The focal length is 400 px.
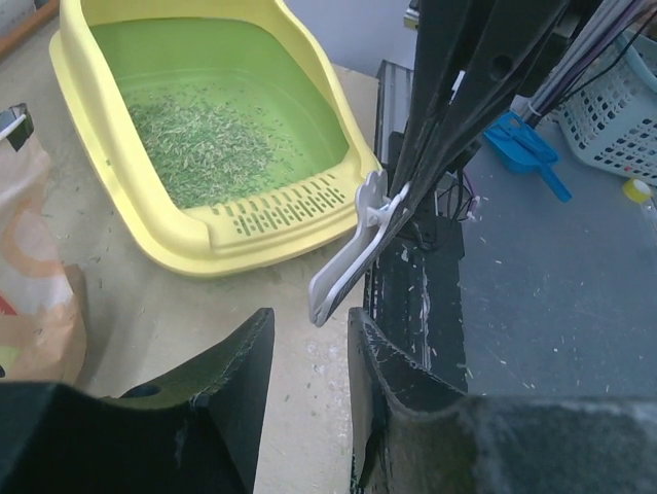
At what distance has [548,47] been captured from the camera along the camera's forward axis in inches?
6.46

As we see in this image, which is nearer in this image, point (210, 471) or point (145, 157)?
point (210, 471)

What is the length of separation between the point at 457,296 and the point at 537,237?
201 millimetres

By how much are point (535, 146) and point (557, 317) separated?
319mm

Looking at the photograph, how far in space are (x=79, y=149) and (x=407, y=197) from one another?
16.94 inches

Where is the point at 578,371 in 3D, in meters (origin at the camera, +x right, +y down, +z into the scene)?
(0.308, 0.153, 0.483)

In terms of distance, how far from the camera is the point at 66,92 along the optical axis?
392mm

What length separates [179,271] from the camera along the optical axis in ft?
1.101

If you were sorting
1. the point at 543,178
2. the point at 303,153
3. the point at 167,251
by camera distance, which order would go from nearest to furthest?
the point at 167,251
the point at 303,153
the point at 543,178

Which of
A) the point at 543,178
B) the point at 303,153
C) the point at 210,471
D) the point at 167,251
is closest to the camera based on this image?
the point at 210,471

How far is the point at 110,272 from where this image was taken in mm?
397

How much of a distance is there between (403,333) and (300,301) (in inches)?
4.77

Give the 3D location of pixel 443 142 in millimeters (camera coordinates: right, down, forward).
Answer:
(52, -47, 179)

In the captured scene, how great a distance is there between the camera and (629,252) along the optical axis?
0.638 meters

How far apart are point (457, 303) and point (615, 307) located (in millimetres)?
264

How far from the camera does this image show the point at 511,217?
1.972 feet

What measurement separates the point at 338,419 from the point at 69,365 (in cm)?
23.3

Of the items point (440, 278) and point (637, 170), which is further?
point (637, 170)

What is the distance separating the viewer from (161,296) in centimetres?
39.9

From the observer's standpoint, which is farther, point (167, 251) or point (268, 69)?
point (268, 69)

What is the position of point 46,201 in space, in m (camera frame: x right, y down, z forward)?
(-0.295, -0.048, 0.418)

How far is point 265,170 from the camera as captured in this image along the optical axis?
52.0 centimetres

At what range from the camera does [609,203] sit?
0.697m
